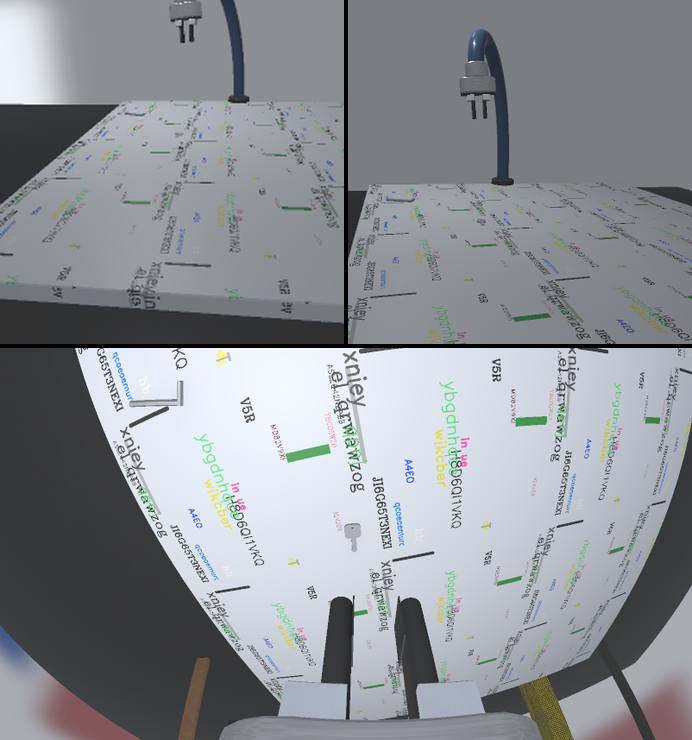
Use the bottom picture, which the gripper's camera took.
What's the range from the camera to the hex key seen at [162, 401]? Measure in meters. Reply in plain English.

The z-distance from the camera to the hex key seen at [162, 401] is 0.300 meters.

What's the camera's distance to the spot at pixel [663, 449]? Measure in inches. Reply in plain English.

The spot at pixel [663, 449] has a depth from the camera of 14.0 inches.

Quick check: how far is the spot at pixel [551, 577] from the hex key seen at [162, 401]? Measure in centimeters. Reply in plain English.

Straight-line distance, the spot at pixel [551, 577] to the hex key seen at [162, 401]: 73.1 centimeters.

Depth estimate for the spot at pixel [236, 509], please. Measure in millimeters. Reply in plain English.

From the lens, the spot at pixel [236, 509] is about 408 millimeters away.

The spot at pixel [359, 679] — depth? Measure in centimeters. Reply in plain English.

In camera coordinates, the spot at pixel [359, 679] has a depth of 70.6 centimeters.

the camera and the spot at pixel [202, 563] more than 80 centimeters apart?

No

